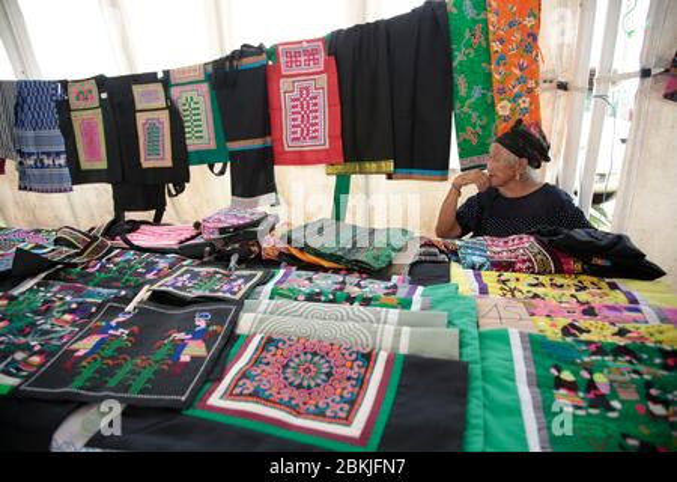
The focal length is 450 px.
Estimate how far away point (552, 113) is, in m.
2.065
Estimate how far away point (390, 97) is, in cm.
182.3
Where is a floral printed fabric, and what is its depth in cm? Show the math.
Location: (306, 390)
Endpoints: (214, 384), (393, 396)
Size in the image = √((393 - 214)² + (396 - 384)²) = 179 px
Real size ≈ 36.2 cm
Depth = focal length × real size / size in the image = 450 × 36.2 / 179 = 91.0 cm
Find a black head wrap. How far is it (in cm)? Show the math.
Location: (527, 143)
Endpoints: (506, 133), (549, 157)
Size in the image = √((549 - 506)² + (157 - 133)²) = 49 px
Real size ≈ 18.6 cm
Depth = focal length × real size / size in the image = 450 × 18.6 / 49 = 170.8 cm
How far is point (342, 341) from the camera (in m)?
1.019
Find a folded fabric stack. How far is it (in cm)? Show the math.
Location: (342, 289)
Endpoints: (256, 291), (428, 300)
Size in the image = √((428 - 256)² + (300 - 291)²) = 172 px
Real size ≈ 47.6 cm
Depth = focal length × real size / size in the image = 450 × 47.6 / 172 = 124.5 cm
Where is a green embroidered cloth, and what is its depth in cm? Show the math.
Location: (199, 115)
Endpoints: (185, 67), (212, 163)
Size in the image = √((212 - 185)² + (163 - 67)²) = 100 px
Real size ≈ 45.7 cm
Depth = focal length × real size / size in the image = 450 × 45.7 / 100 = 205.7 cm
